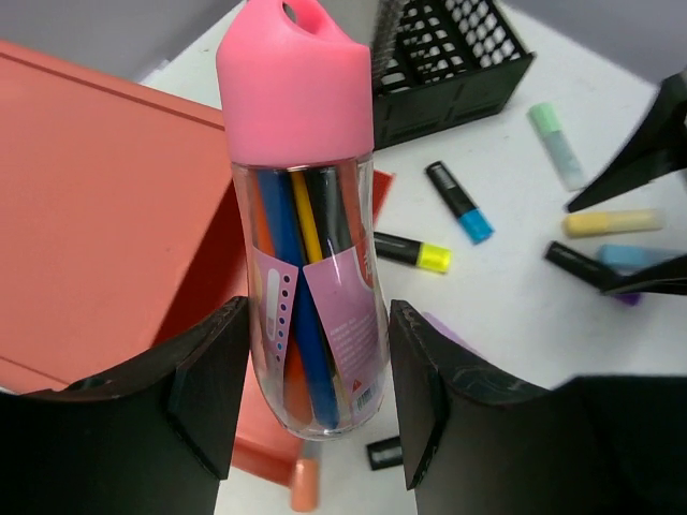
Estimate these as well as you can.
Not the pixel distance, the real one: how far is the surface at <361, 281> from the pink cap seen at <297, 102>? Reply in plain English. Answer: It comes to 0.053m.
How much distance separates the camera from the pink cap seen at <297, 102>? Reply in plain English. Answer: Close to 0.101m.
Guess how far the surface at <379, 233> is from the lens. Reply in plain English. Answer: Around 0.462m.
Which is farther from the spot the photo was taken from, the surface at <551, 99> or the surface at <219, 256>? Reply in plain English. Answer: the surface at <551, 99>
